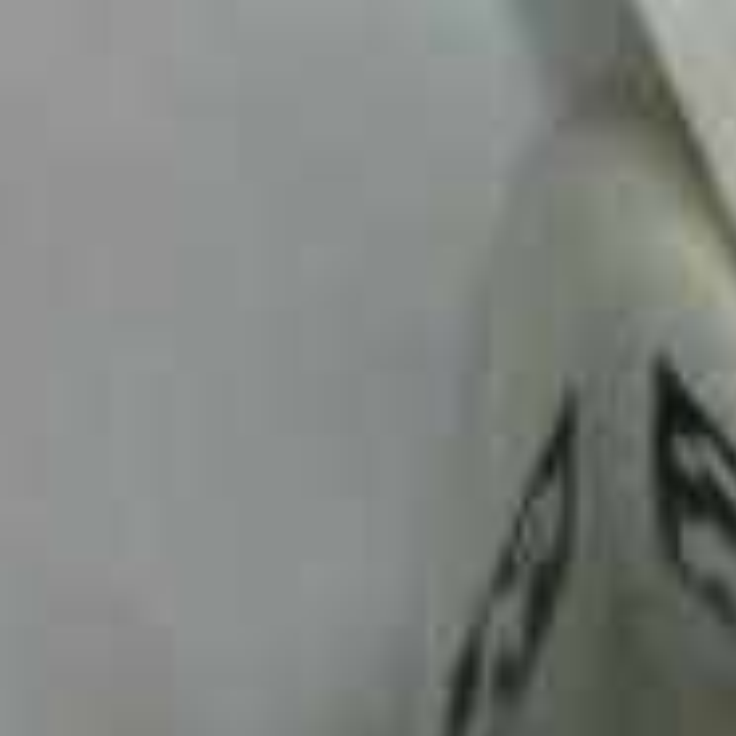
Work out which of the spot at (162, 114) and the leg @ (684, 613) is closer to the camera. Answer: The leg @ (684, 613) sits closer.
Camera-to-spot at (375, 360) range? Answer: The spot at (375, 360) sits about 16.6cm away.
What is the depth value of the spot at (75, 399)? Answer: The spot at (75, 399) sits about 17.4cm away.
Taking depth into account, what's the distance between the spot at (423, 51) and the leg @ (684, 613)? Answer: That's roughly 8.0cm.
What is the distance between the camera and the spot at (423, 51)? Answer: That's 15.7cm.
